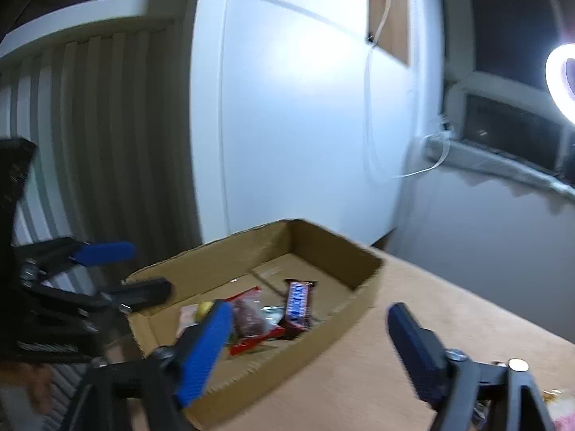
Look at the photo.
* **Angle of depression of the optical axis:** 23 degrees
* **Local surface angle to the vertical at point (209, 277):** 8 degrees
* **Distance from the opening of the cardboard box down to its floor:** 6cm
